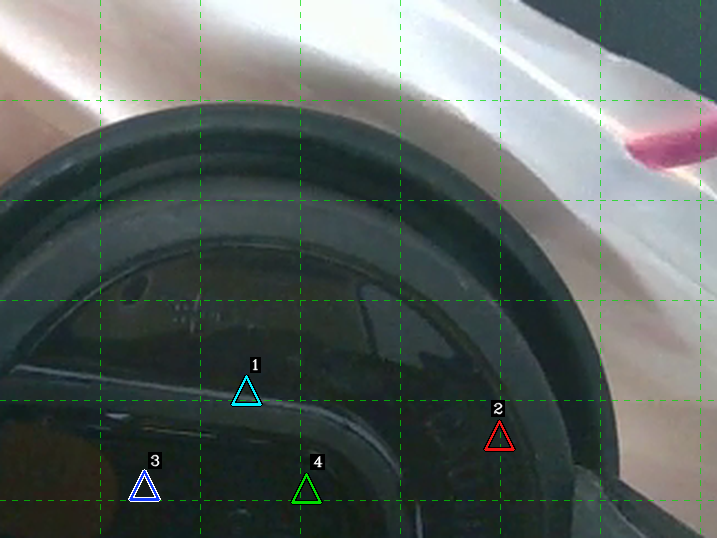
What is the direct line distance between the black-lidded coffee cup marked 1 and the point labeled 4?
12 mm
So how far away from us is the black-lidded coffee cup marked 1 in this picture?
89 mm
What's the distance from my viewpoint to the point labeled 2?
93 mm
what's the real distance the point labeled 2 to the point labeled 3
37 mm
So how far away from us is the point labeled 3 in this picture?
89 mm
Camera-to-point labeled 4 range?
92 mm
